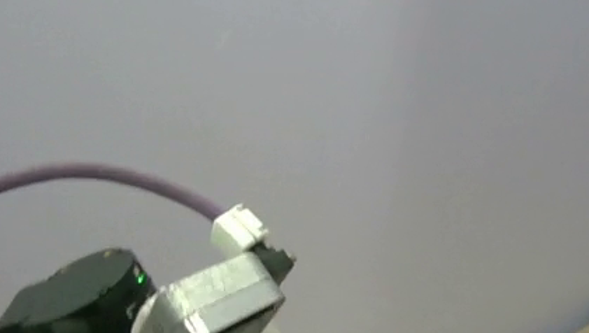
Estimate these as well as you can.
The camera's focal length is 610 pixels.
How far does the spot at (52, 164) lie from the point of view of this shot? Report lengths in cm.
Depth: 62.8 centimeters.
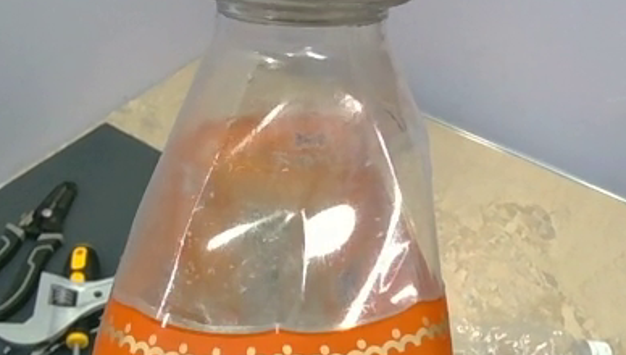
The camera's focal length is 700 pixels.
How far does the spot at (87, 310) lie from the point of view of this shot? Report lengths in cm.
Depth: 56.4 centimeters.
